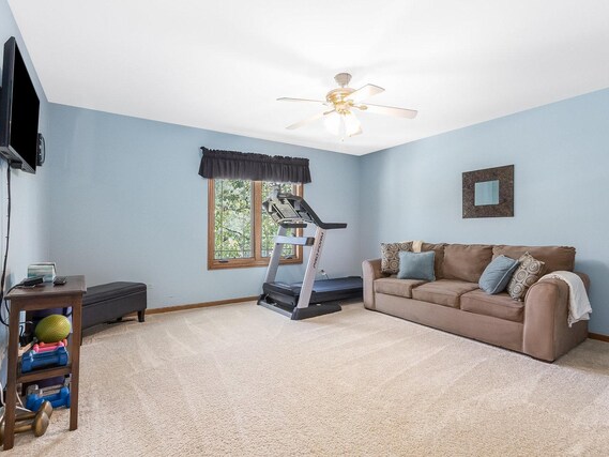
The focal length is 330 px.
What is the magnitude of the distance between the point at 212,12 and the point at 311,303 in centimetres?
335

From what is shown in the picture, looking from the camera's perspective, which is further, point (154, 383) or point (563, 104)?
point (563, 104)

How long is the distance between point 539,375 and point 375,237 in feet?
11.5

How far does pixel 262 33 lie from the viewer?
237cm

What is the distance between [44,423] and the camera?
1797mm

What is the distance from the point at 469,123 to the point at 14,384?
502 cm

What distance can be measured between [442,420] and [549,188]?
10.0ft

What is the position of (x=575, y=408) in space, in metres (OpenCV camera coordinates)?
(1.68, 1.12, 2.10)

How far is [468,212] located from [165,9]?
4050 mm

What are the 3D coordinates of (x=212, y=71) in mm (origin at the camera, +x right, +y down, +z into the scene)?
(-808, -1377, 2922)

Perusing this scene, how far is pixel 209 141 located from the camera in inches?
183

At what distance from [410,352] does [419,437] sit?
1263mm

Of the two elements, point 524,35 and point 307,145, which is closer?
point 524,35

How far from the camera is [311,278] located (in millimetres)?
4142

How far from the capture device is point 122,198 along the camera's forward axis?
13.3ft

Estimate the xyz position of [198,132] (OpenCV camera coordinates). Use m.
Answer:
(-1.45, -1.32, 4.56)

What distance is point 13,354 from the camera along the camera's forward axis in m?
1.67

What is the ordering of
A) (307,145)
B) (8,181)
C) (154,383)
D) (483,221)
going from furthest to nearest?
1. (307,145)
2. (483,221)
3. (154,383)
4. (8,181)

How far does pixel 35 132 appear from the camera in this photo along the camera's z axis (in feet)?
7.75

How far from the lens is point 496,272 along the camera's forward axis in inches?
133

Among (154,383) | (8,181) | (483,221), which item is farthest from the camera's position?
(483,221)

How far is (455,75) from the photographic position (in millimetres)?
2985
